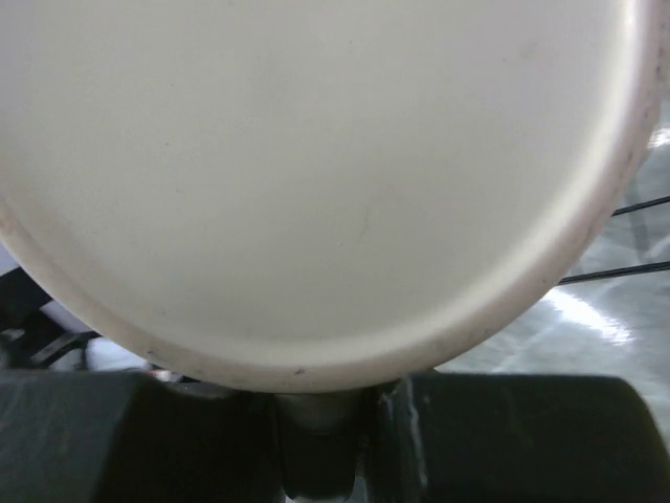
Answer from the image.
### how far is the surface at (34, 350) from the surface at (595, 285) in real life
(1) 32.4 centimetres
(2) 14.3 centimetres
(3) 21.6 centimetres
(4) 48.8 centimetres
4

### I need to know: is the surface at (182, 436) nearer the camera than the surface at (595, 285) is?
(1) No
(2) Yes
2

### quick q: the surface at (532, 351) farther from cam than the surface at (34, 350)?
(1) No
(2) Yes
1

